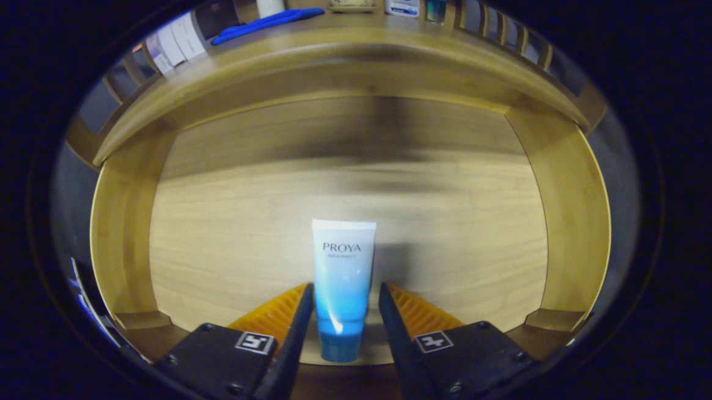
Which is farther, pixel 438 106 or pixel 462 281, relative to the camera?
pixel 438 106

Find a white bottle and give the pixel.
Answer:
[269, 1]

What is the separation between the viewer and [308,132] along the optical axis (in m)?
0.184

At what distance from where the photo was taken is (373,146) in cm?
17.8

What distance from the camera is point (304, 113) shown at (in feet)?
0.632

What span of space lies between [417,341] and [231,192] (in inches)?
7.79

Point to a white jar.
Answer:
(403, 2)

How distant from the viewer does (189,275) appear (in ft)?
0.437

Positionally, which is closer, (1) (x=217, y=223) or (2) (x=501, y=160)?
(1) (x=217, y=223)

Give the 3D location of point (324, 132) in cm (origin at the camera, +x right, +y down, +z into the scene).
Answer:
(-3.1, -7.8, 18.4)

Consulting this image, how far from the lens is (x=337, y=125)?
187 millimetres

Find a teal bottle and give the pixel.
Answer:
(436,6)

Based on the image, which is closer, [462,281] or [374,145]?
[462,281]

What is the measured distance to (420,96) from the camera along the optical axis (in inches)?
7.66

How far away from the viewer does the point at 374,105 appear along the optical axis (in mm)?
196

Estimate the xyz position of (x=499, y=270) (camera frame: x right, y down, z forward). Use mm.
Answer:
(143, 77, 142)

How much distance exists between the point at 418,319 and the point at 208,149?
279 mm

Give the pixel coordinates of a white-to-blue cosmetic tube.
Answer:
(343,262)

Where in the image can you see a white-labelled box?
[182, 41]

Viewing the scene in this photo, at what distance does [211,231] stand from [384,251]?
163mm

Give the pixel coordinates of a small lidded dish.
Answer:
(351, 1)

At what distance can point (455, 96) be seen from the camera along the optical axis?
185mm

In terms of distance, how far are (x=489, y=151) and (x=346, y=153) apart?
162 millimetres
